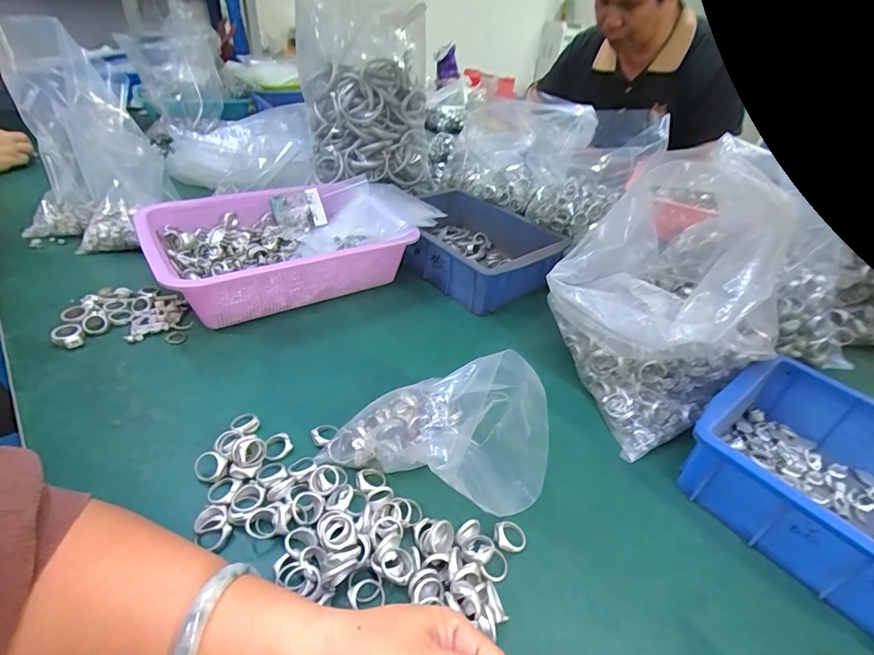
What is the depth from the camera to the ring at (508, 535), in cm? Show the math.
Edge pixels: (493, 537), (526, 537)
Real size parallel to the image plane ~ 2.5 cm
Size in pixels = 526 - 493 = 33 px
Focal length ~ 430 px
Depth = focal length * real size / size in pixels = 430 * 2.5 / 33 = 32.6 cm
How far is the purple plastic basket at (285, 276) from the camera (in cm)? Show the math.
Edge pixels: (151, 271), (419, 233)
Real size parallel to the image plane ~ 35.7 cm
Size in pixels = sqrt((419 - 151)**2 + (271 - 233)**2) = 271 px
Depth = focal length * real size / size in pixels = 430 * 35.7 / 271 = 56.6 cm
